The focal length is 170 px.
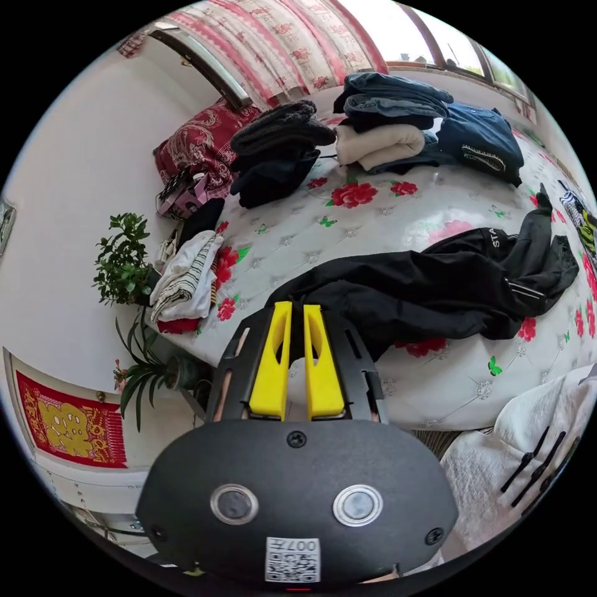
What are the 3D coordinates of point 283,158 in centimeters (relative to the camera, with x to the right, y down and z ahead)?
(-5.6, -47.6, 46.2)

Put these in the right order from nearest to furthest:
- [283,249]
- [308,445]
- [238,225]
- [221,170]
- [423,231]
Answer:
[308,445] → [423,231] → [283,249] → [238,225] → [221,170]

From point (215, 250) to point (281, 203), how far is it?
0.302 meters

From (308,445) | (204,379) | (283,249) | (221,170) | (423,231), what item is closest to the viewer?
(308,445)

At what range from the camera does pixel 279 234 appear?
0.532 m

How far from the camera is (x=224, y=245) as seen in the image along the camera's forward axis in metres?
0.653

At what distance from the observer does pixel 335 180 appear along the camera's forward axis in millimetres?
533

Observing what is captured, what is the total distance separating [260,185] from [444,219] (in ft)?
2.034

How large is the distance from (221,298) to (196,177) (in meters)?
0.843

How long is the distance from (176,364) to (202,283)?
0.862 metres

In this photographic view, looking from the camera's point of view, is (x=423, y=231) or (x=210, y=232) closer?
(x=423, y=231)

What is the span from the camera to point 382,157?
397 millimetres

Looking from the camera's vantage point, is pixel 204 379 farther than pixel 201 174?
Yes

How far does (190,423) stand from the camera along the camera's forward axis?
1.327m

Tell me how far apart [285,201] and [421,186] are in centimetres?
47.4

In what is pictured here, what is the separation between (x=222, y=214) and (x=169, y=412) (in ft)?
5.580

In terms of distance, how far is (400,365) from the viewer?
0.889 ft

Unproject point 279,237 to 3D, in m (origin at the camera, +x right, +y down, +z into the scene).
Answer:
(-0.065, -0.207, 0.527)

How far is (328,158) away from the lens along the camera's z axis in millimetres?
628

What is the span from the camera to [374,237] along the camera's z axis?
388 millimetres

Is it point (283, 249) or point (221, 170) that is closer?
point (283, 249)

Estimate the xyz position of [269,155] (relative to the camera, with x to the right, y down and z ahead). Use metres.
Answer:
(-0.101, -0.485, 0.452)

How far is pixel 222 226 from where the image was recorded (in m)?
0.741
